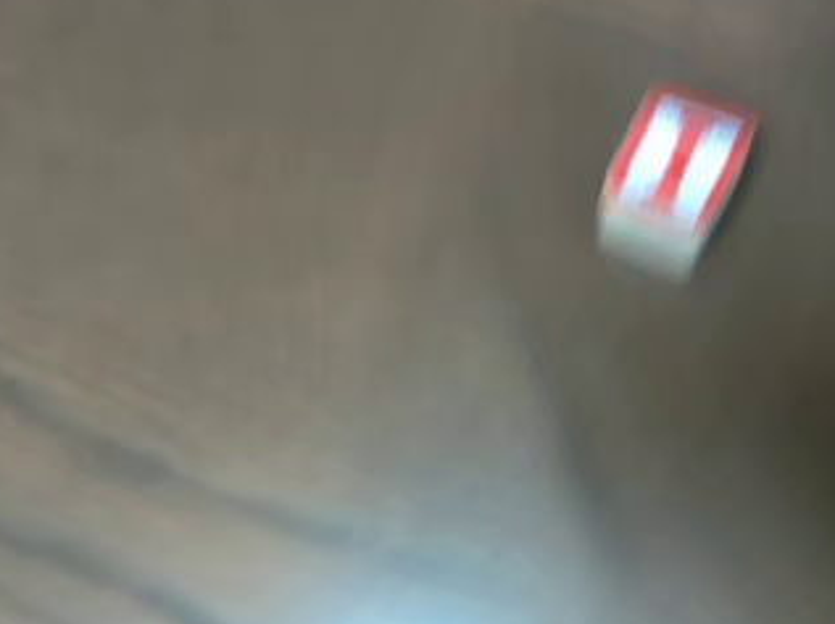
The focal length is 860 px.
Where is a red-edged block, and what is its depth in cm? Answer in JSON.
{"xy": [678, 164], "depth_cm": 22.6}
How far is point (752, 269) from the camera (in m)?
0.246
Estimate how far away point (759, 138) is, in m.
0.250
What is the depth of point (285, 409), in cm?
28.4
